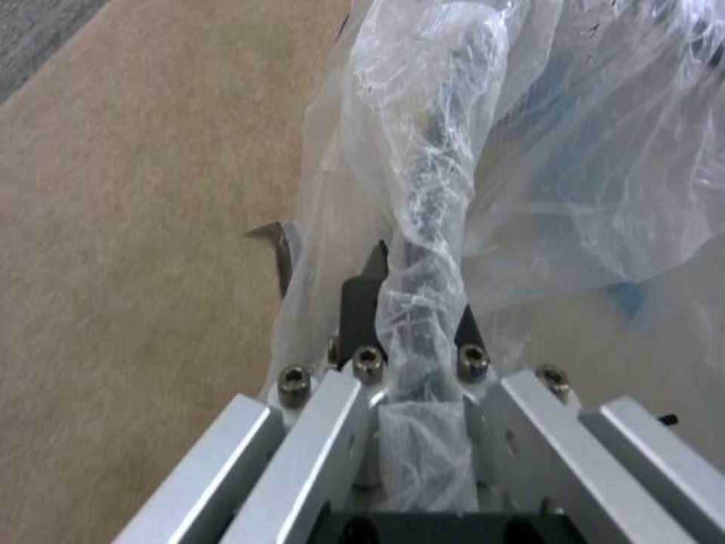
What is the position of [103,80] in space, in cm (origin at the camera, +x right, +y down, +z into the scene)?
(-29.2, -16.3, 40.6)

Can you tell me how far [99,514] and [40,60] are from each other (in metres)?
0.380

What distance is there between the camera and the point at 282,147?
44.4 cm

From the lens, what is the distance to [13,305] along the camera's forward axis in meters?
0.281

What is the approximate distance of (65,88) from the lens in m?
0.388

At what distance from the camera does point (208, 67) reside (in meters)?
0.447

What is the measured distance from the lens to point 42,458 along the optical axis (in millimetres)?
250

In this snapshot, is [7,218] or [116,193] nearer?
[7,218]

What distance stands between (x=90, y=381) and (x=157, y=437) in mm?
74

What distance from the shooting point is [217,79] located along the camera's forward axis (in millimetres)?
446

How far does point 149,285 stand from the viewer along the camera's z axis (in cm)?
36.4

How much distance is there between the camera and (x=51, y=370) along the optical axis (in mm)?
271

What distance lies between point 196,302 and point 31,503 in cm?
17.2

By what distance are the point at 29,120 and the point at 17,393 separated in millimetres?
225

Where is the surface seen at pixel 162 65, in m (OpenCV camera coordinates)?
(-0.239, -0.187, 0.432)

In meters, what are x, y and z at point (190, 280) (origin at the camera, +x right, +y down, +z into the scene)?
(-0.179, 0.006, 0.379)

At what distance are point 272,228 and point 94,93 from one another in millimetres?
225

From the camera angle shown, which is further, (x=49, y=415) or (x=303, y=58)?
(x=303, y=58)

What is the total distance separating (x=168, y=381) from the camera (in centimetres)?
35.6

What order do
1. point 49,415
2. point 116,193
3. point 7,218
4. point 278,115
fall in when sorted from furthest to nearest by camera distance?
point 278,115 > point 116,193 > point 7,218 > point 49,415

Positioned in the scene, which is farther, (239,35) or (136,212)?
(239,35)

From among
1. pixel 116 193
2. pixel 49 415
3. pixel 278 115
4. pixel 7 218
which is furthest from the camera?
pixel 278 115

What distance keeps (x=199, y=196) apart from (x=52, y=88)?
17.1 centimetres
